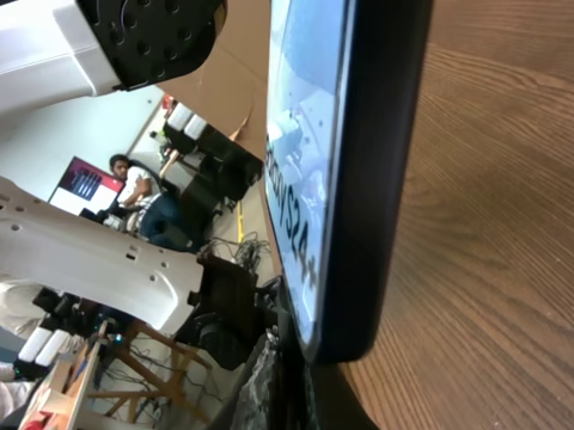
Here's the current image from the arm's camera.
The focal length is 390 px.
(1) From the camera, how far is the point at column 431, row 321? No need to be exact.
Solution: Roughly 0.34 meters
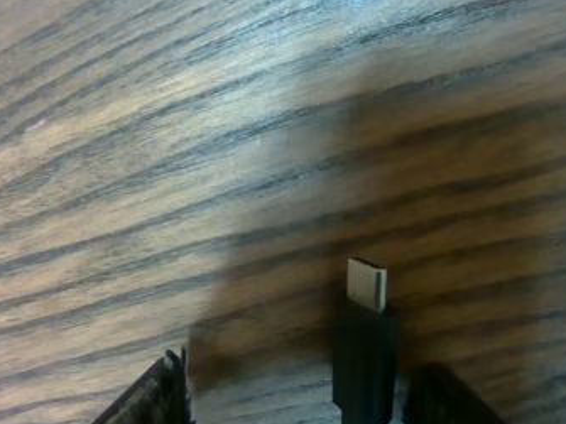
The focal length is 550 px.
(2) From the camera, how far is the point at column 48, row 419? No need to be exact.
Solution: Roughly 0.12 meters
